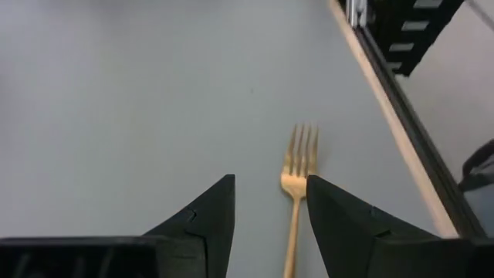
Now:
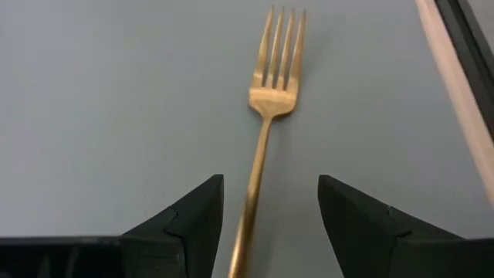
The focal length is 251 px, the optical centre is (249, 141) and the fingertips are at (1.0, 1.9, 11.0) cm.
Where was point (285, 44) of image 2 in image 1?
[304, 148]
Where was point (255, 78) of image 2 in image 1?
[285, 171]
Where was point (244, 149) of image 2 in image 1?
[280, 224]
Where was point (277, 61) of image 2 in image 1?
[299, 159]
